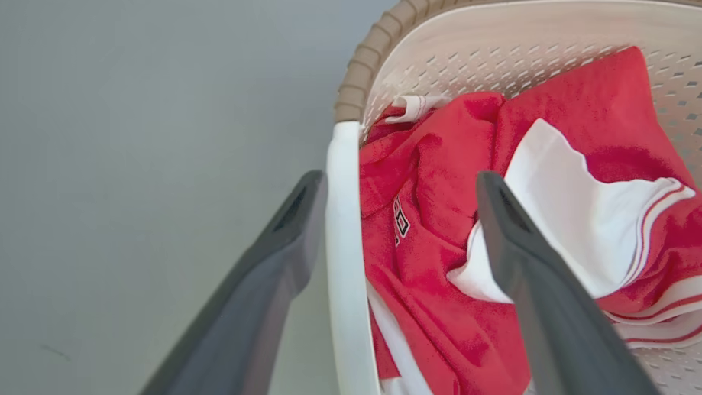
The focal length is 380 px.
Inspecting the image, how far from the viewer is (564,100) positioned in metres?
0.18

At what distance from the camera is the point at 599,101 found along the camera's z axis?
17.2cm

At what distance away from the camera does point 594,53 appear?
175 mm

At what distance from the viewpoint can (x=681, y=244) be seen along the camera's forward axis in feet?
0.60

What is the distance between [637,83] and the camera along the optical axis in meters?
0.17
